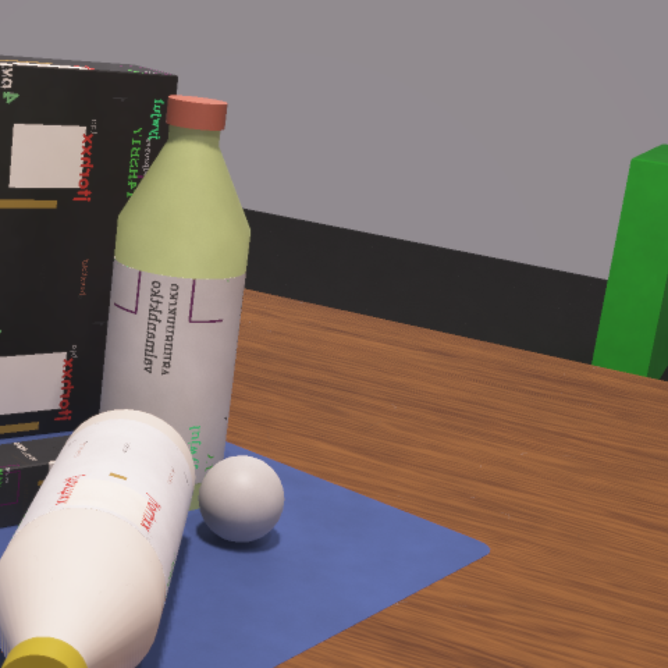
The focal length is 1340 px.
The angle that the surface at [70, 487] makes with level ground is 21 deg.
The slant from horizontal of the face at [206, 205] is 63 deg.
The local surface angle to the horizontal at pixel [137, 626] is 83 deg.
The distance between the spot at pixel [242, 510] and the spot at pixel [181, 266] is 12.3 cm.
